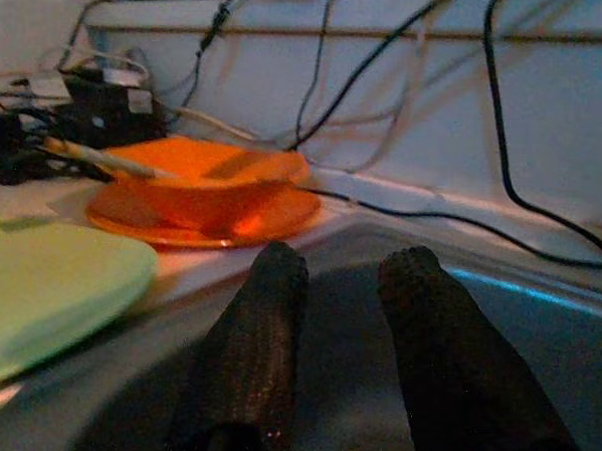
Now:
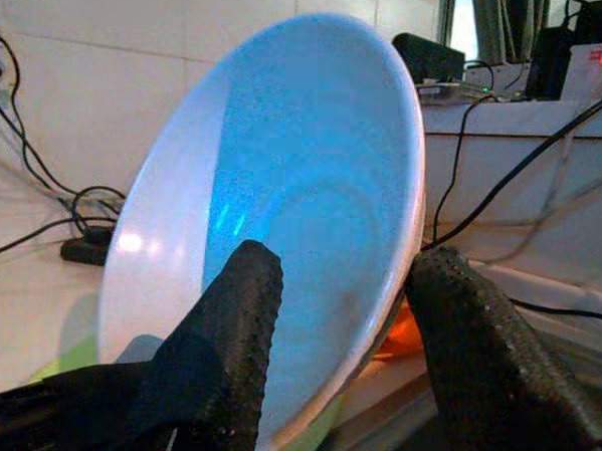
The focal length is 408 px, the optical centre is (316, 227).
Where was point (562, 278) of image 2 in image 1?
[415, 183]
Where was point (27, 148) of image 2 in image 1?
out of view
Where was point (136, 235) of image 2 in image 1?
out of view
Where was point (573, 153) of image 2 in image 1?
[427, 48]
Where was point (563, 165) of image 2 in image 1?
[418, 61]
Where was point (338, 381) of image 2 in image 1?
moved
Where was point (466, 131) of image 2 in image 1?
[328, 25]
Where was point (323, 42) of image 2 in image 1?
out of view
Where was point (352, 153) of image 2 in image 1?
out of view
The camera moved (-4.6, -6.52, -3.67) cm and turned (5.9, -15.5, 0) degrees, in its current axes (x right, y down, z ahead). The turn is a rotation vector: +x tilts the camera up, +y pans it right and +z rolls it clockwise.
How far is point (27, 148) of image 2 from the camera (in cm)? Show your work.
In image 1: out of view, so can't triangulate
Depth by eye ≈ 65.5 cm
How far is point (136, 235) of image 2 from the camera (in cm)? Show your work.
In image 1: out of view, so can't triangulate
Depth by eye ≈ 21.0 cm
